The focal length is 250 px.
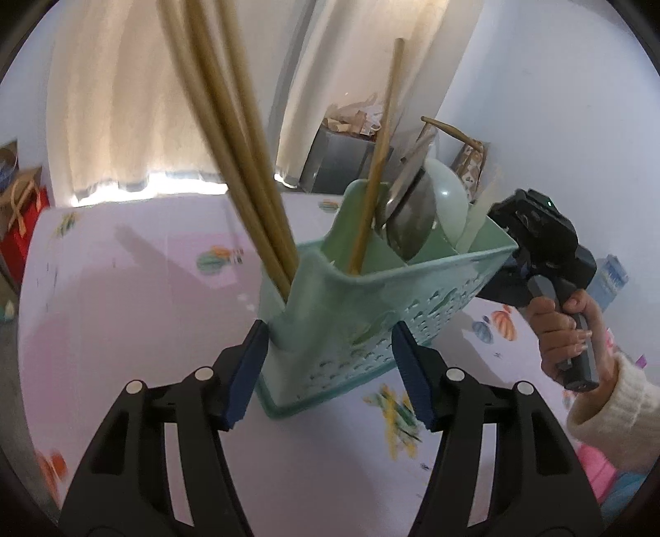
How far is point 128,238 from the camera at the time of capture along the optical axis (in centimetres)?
22.0

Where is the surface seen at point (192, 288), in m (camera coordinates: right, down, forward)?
(-0.134, 0.023, 0.220)

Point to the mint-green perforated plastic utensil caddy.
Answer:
(371, 313)

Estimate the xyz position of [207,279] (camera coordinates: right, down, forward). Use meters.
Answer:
(-0.124, 0.015, 0.235)

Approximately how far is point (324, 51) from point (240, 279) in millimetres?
1245

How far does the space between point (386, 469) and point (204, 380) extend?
189 mm

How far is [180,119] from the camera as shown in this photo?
2.711 ft

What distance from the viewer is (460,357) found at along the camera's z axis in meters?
0.284

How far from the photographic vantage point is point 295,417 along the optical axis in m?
0.174

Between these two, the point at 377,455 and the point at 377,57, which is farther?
the point at 377,57

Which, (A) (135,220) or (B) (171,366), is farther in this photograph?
(A) (135,220)

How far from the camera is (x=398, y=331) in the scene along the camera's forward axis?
110 millimetres

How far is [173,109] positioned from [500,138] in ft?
6.173

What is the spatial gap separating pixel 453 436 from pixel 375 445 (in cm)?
16.9

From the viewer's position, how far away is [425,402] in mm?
71

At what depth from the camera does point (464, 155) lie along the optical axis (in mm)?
1413

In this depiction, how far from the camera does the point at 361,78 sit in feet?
3.799

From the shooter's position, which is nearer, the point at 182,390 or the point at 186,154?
the point at 182,390

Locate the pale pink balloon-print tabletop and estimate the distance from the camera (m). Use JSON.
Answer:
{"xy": [136, 298], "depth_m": 0.183}
